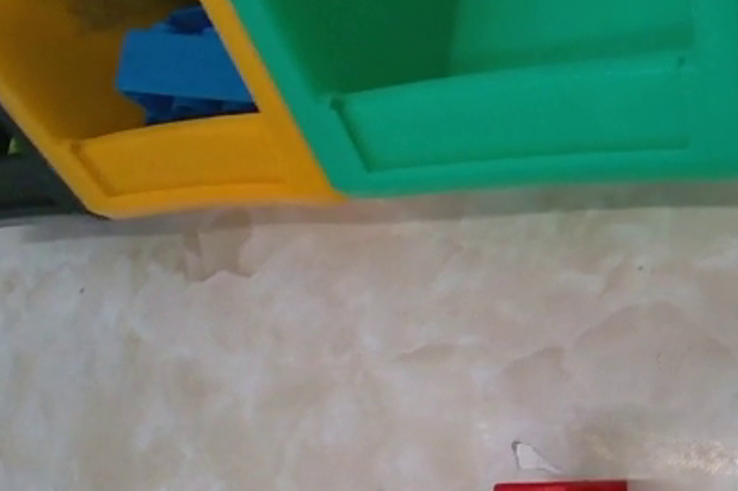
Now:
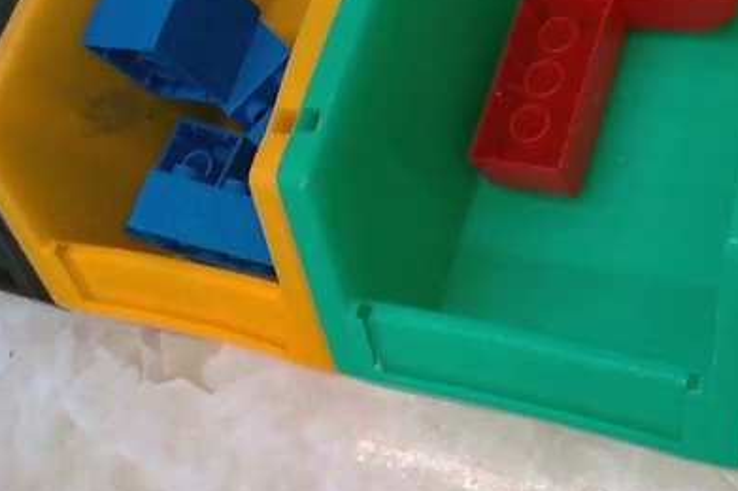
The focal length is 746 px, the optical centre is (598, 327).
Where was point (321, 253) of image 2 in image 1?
[276, 39]
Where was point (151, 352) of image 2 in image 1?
[194, 255]
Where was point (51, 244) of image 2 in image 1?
[66, 143]
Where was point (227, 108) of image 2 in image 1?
out of view
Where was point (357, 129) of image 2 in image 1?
out of view
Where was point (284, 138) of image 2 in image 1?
out of view
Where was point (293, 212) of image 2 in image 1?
out of view
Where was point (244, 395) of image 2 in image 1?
[278, 270]
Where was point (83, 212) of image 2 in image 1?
[93, 111]
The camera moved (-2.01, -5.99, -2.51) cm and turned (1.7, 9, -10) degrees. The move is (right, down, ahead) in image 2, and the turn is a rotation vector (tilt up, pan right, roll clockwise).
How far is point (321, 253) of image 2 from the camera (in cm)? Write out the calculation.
Match in image 1: (276, 39)
Lens distortion: small
Without the rotation = (276, 39) rotated by (-1.7, -9, 10) degrees = (191, -23)
Parallax in y = -23 - 253 = -276 px
Pixels from centre = -23 - 327 = -350 px
Depth = (focal length * move down - pixels from centre * move ahead) / parallax = (746 * (-5.99) - (-350) * (-2.51)) / (-276) = (-4468.54 - 878.5) / (-276) = -5347.04 / (-276) = 19.4 cm
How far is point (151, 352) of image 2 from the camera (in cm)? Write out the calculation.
Match in image 1: (194, 255)
Lens distortion: small
Without the rotation = (194, 255) rotated by (-1.7, -9, 10) degrees = (49, 184)
Parallax in y = 184 - 352 = -168 px
Pixels from centre = 184 - 327 = -143 px
Depth = (focal length * move down - pixels from centre * move ahead) / parallax = (746 * (-5.99) - (-143) * (-2.51)) / (-168) = (-4468.54 - 358.93) / (-168) = -4827.47 / (-168) = 28.7 cm
